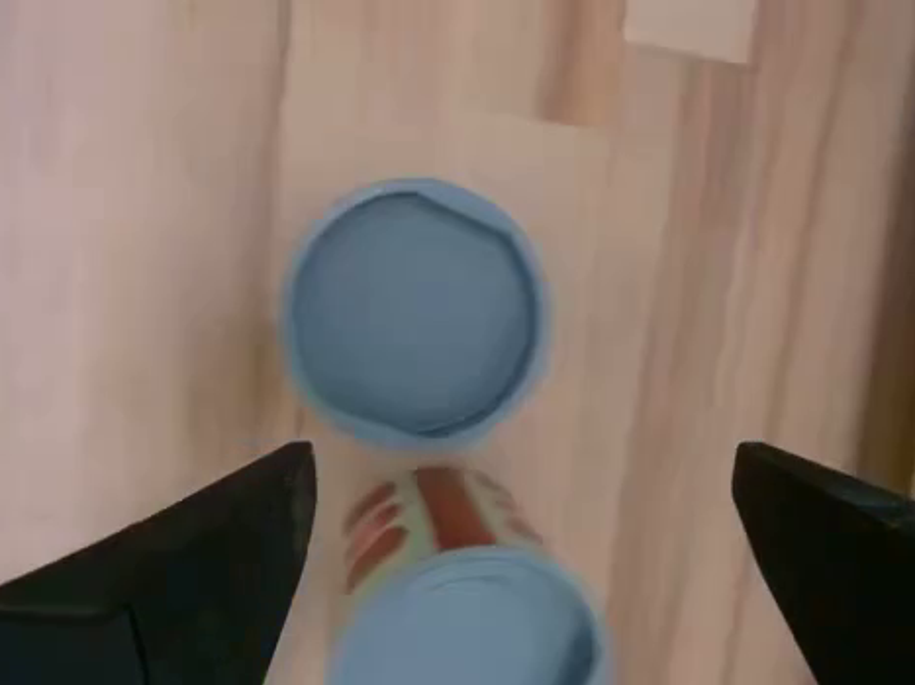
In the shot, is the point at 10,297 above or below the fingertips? above
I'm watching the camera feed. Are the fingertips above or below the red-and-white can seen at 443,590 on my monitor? above
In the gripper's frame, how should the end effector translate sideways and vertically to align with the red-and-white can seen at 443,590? left by 0.7 inches, down by 1.6 inches
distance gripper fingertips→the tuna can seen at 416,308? ~2.5 inches
